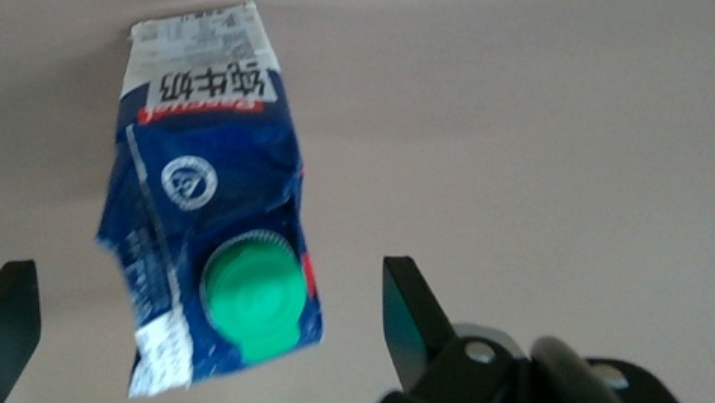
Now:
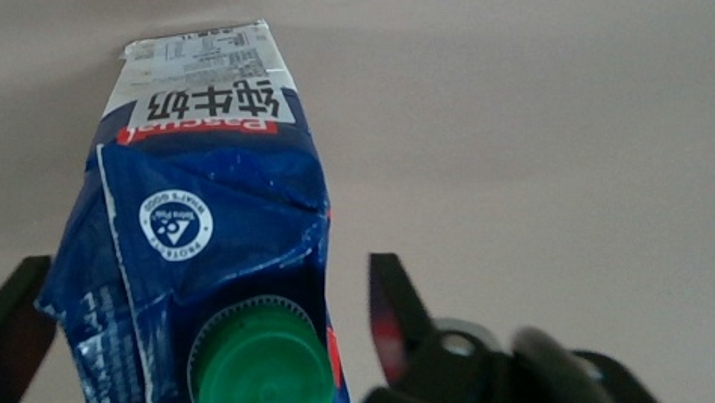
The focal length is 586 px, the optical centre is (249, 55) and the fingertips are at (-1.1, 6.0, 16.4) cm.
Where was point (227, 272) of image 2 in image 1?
[228, 216]
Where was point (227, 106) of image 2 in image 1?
[223, 87]
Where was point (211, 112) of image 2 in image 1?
[211, 93]
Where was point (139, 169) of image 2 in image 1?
[159, 143]
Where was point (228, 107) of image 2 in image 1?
[224, 89]
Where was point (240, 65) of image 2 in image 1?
[232, 46]
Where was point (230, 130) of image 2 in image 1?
[225, 110]
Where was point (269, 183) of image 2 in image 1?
[257, 150]
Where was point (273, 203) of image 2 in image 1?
[261, 165]
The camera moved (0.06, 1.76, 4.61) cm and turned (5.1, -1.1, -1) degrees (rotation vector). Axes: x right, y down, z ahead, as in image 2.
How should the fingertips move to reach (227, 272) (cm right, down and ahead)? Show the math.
Match in image 1: (228, 216)
Lens distortion: small
Corrected for the turn = (228, 216) rotated by (-5.1, 1.1, 1) degrees = (235, 273)
Disparity in x = 235 - 227 = 8 px, too small to triangulate
Estimated depth ~ 13.0 cm
Right of the camera = (x - centre x) * depth / focal length = (227 - 249) * 13.0 / 586 = -0.5 cm
Down from the camera = (y - centre y) * depth / focal length = (272 - 55) * 13.0 / 586 = 4.8 cm
Offset = (right, down, depth) - fingertips = (-0.5, 4.8, 13.0) - (-1.1, 6.0, 16.4) = (0.6, -1.2, -3.4) cm
Between the fingers? maybe
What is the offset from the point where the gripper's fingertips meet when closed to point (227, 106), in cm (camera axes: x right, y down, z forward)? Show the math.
Match in image 1: (223, 87)
Lens distortion: small
Corrected for the turn = (223, 87) rotated by (-5.1, 1.1, 1) degrees = (233, 139)
Disparity in y = 139 - 106 = 33 px
Pixels from centre = 139 - 55 = 84 px
Depth = (focal length * move down - pixels from centre * move ahead) / disparity = (586 * 1.76 - 84 * 4.61) / 33 = (1031.36 - 387.24) / 33 = 644.12 / 33 = 19.5 cm
Right of the camera = (x - centre x) * depth / focal length = (227 - 249) * 19.5 / 586 = -0.7 cm
Down from the camera = (y - centre y) * depth / focal length = (106 - 55) * 19.5 / 586 = 1.7 cm
Offset = (right, down, depth) - fingertips = (-0.7, 1.7, 19.5) - (-1.1, 6.0, 16.4) = (0.4, -4.3, 3.1) cm
Between the fingers? no
